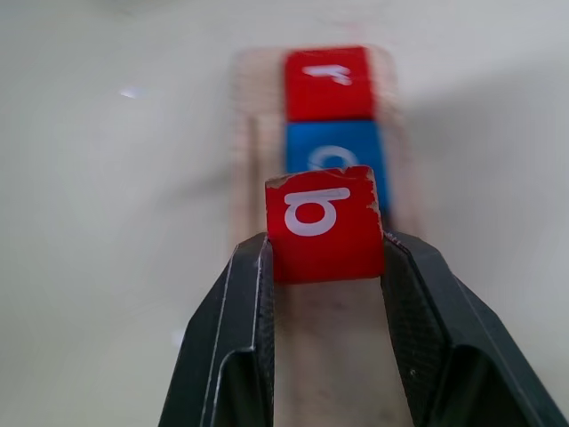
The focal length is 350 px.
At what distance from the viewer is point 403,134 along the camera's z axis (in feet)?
0.414

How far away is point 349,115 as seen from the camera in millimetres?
121

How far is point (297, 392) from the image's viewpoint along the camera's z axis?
0.301 ft

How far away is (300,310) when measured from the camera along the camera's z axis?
0.103m

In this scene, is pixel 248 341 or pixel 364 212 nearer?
pixel 248 341

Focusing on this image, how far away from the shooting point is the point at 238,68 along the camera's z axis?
13.8 centimetres

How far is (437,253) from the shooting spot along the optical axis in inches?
2.97

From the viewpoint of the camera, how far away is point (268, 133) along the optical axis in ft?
0.415

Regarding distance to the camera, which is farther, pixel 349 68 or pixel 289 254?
pixel 349 68

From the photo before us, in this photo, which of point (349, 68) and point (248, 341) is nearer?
point (248, 341)

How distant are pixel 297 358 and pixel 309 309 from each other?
0.56 inches

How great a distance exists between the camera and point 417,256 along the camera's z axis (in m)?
0.075

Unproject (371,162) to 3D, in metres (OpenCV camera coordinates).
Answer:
(0.030, -0.017, 0.115)

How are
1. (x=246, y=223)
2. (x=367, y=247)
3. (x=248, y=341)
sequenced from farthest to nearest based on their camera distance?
(x=246, y=223)
(x=367, y=247)
(x=248, y=341)

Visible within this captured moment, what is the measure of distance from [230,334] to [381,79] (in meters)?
0.114

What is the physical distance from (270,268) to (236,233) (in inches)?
1.28

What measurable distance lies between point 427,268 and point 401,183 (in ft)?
0.177

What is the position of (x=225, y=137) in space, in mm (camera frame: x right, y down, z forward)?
(-20, -28, 127)

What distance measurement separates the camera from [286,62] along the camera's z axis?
0.131m

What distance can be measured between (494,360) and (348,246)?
0.042 metres

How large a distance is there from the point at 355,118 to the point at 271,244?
57 mm

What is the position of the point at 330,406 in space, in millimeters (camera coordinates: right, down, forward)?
(13, 50, 89)

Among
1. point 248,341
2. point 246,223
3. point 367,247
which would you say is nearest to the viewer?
point 248,341
